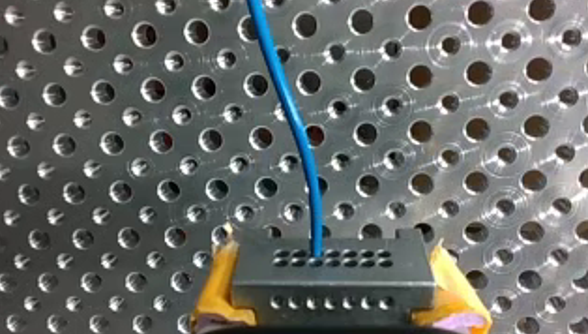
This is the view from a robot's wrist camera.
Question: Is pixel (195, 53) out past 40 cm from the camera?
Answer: No.

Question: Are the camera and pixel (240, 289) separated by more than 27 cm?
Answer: No.

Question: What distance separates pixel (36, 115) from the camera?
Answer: 23.2 cm.

